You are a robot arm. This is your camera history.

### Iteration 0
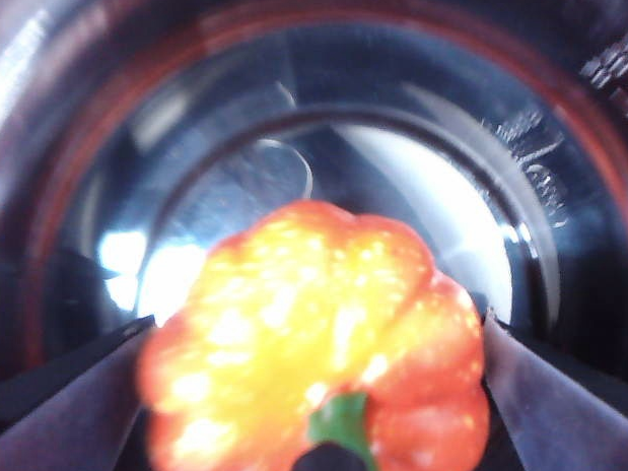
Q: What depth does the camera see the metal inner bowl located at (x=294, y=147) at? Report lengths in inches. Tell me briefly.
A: Depth: 6.1 inches.

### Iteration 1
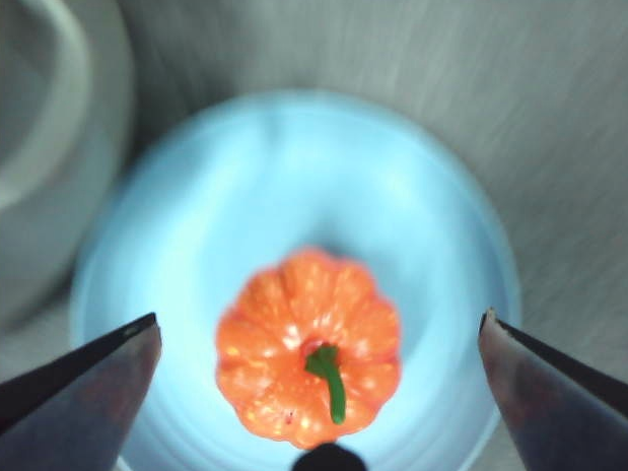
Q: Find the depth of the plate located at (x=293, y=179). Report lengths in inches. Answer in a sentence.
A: Its depth is about 9.4 inches.
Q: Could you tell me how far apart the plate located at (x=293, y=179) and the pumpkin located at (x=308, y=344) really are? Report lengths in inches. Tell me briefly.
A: ~3.8 inches
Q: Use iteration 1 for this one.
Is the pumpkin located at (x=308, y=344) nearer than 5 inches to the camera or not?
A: No.

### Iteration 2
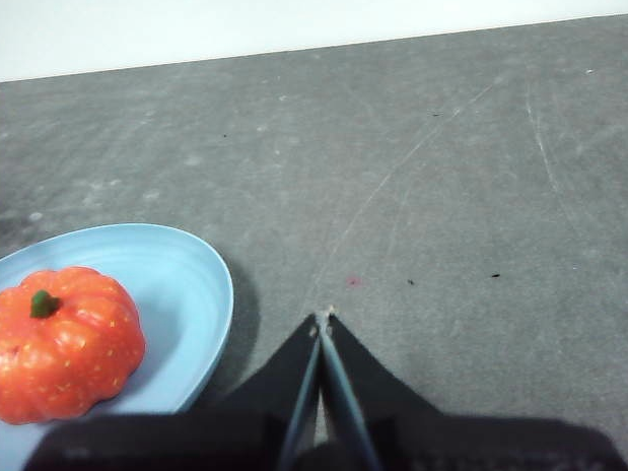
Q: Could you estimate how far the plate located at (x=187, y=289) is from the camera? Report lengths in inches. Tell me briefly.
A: Maybe 11.9 inches.
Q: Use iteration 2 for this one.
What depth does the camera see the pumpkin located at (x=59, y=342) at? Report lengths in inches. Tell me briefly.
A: About 8.4 inches.
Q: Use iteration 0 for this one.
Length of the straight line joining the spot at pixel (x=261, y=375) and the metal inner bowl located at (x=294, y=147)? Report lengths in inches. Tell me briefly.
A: approx 3.5 inches
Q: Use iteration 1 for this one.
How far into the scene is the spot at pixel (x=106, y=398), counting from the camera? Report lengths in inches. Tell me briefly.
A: 4.0 inches.
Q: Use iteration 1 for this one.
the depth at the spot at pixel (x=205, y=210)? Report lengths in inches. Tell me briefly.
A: 9.3 inches from the camera.
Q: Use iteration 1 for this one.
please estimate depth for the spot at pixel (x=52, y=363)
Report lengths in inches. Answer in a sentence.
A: I'd say 3.8 inches.
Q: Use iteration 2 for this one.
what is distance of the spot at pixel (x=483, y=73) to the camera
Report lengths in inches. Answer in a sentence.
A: It's 21.3 inches away.
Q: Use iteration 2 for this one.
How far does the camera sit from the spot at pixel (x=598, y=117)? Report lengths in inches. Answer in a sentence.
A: The camera is 16.7 inches from the spot at pixel (x=598, y=117).
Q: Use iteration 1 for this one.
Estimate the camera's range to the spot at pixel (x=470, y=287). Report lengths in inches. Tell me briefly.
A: 9.0 inches.
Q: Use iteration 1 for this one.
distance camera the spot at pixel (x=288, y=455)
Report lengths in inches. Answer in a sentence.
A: It's 8.8 inches away.
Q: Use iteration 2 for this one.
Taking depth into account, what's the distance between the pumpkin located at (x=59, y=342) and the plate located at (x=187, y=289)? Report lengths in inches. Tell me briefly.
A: About 3.8 inches.
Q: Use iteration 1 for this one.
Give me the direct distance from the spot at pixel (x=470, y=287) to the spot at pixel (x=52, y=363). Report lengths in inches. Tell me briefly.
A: ~7.3 inches
